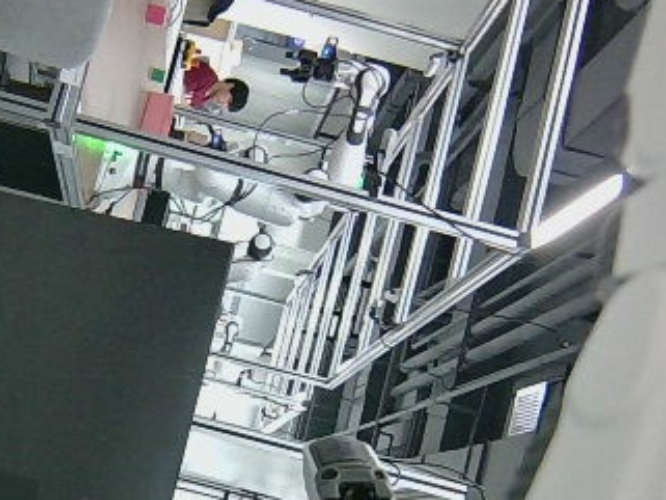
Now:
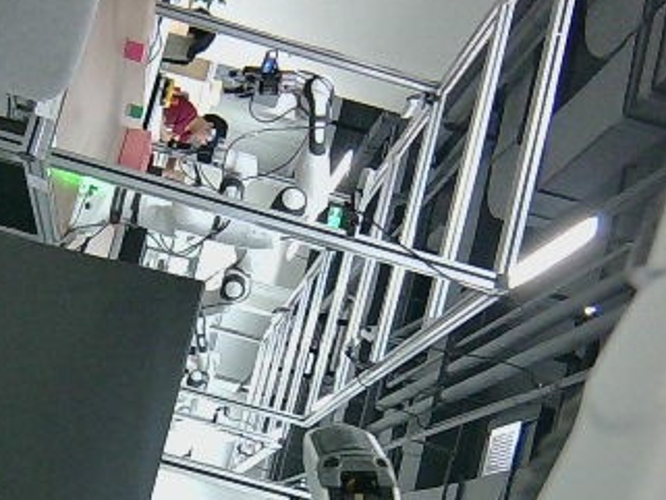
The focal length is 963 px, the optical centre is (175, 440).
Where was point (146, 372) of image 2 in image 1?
[176, 337]
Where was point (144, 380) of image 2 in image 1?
[174, 345]
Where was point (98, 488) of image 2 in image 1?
[137, 437]
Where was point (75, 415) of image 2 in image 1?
[115, 370]
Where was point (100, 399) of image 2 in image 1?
[137, 354]
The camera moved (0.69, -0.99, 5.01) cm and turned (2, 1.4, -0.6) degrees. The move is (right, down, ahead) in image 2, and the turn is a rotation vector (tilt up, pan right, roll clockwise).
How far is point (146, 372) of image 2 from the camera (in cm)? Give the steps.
Same point in image 1: (176, 337)
Lens distortion: small
Corrected for the turn = (176, 337) rotated by (-2, -1.4, 0.6) degrees = (153, 371)
Disparity in x = 153 − 146 = 7 px, too small to triangulate
Depth ≈ 66.3 cm
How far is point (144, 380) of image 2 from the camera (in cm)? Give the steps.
Same point in image 1: (174, 345)
Lens distortion: small
Corrected for the turn = (174, 345) rotated by (-2, -1.4, 0.6) degrees = (151, 379)
Disparity in x = 151 − 144 = 7 px, too small to triangulate
Depth ≈ 66.3 cm
